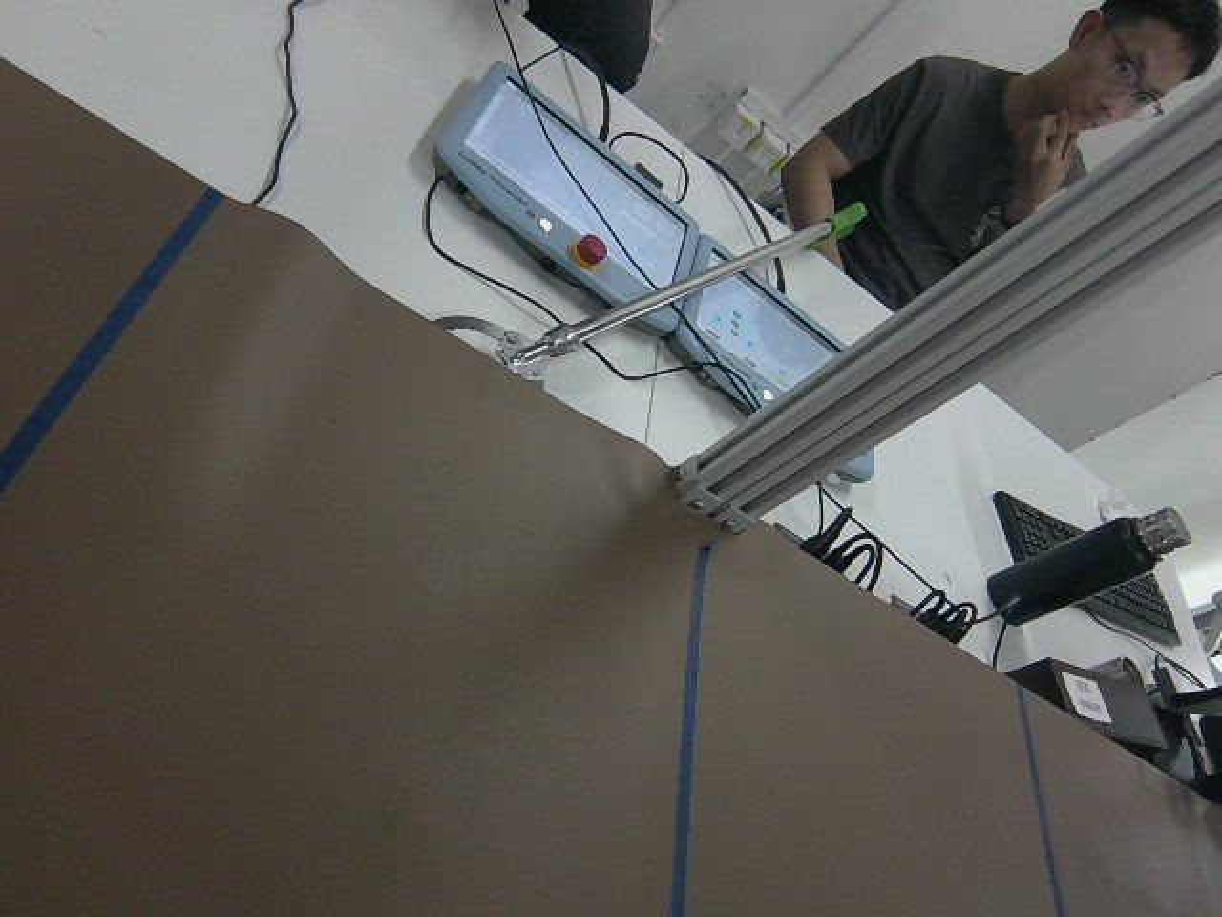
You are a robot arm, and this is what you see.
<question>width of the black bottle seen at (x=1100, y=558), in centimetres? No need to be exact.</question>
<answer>Around 7 centimetres across.</answer>
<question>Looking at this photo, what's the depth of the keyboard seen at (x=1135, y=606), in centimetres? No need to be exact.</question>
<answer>It's about 135 centimetres away.</answer>
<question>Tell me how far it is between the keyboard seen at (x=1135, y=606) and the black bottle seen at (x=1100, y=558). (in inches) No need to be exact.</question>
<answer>approx 16 inches</answer>
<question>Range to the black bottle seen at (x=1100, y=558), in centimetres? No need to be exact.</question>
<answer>Roughly 103 centimetres from the viewpoint.</answer>
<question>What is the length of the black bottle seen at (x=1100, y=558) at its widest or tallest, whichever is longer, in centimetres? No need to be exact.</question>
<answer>It's about 23 centimetres long.</answer>
